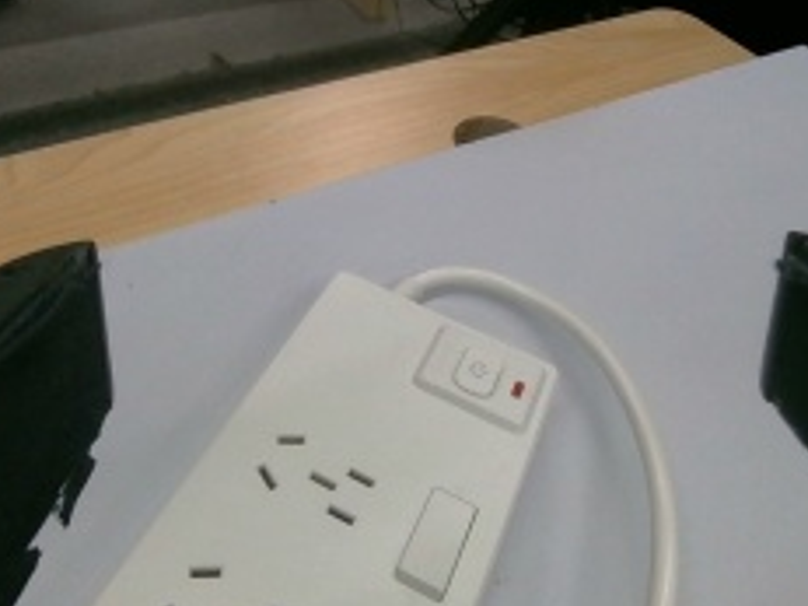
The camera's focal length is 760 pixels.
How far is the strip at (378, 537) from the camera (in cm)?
20.8
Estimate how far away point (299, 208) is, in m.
0.331
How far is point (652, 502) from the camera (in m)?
0.216
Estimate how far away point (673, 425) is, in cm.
27.5
